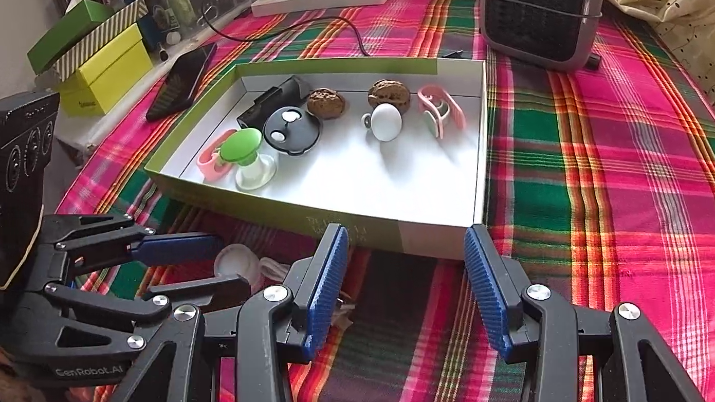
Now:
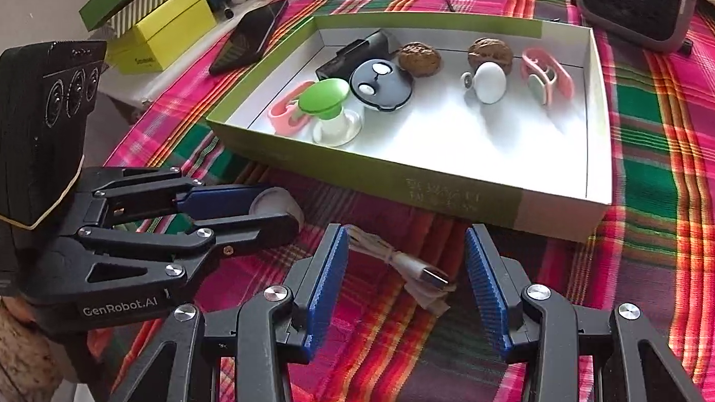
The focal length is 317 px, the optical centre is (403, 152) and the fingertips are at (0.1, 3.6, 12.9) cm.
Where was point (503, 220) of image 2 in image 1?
[394, 246]
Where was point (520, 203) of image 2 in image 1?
[400, 232]
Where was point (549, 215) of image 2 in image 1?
[429, 240]
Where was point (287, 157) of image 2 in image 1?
[214, 201]
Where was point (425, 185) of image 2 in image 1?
[322, 222]
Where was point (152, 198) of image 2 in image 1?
[109, 248]
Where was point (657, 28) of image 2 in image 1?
[558, 49]
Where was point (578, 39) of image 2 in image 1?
[473, 72]
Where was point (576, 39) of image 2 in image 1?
[471, 72]
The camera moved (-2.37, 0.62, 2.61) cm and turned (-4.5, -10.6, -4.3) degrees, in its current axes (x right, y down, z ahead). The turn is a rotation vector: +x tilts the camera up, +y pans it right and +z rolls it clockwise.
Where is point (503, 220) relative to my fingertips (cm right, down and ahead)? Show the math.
In image 1: (394, 246)
Lens distortion: too large to triangulate
Estimated depth ≈ 13.7 cm
Right of the camera ≈ 4.6 cm
Down from the camera ≈ 3.1 cm
From the fingertips = (right, down, depth) - fingertips = (4.6, 3.1, 13.7) - (0.1, 3.6, 12.9) = (4.5, -0.5, 0.8) cm
Would closing now pinch that exact spot? maybe
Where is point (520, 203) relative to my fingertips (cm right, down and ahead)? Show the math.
In image 1: (400, 232)
Lens distortion: too large to triangulate
Estimated depth ≈ 12.1 cm
Right of the camera ≈ 4.7 cm
Down from the camera ≈ 2.1 cm
From the fingertips = (right, down, depth) - fingertips = (4.7, 2.1, 12.1) - (0.1, 3.6, 12.9) = (4.6, -1.5, -0.8) cm
Would closing now pinch that exact spot? maybe
